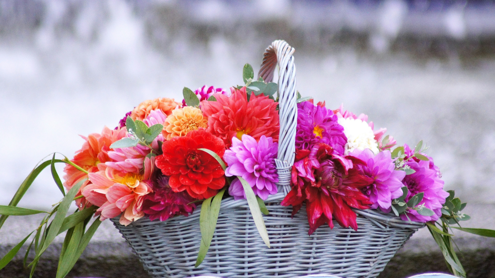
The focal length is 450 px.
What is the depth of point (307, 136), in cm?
64.4
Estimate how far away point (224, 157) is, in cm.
62.0
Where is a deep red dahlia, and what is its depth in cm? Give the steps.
Location: (327, 188)
Endpoints: (302, 154), (357, 229)
Span in the image = sqrt((357 - 302)^2 + (229 - 154)^2) = 93 px
Real span ≈ 12.7 cm
Distance from the camera = focal length * real span / span in the image = 450 * 12.7 / 93 = 61.5 cm
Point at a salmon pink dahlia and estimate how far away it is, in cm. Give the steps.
Location: (241, 117)
Endpoints: (203, 113), (278, 119)
Span in the image = sqrt((278 - 203)^2 + (119 - 113)^2) = 75 px
Real span ≈ 11.2 cm
Distance from the camera = focal length * real span / span in the image = 450 * 11.2 / 75 = 67.2 cm
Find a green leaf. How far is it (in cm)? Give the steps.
Location: (59, 217)
Endpoints: (37, 258), (85, 178)
Span in the image = sqrt((85 - 37)^2 + (258 - 178)^2) = 93 px
Real span ≈ 12.7 cm
Distance from the camera = focal length * real span / span in the image = 450 * 12.7 / 93 = 61.5 cm
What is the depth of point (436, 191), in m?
0.68
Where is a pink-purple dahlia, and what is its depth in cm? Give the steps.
Location: (425, 186)
Endpoints: (408, 146), (430, 220)
Span in the image = sqrt((430 - 408)^2 + (220 - 146)^2) = 77 px
Real span ≈ 11.8 cm
Distance from the camera = focal length * real span / span in the image = 450 * 11.8 / 77 = 69.0 cm
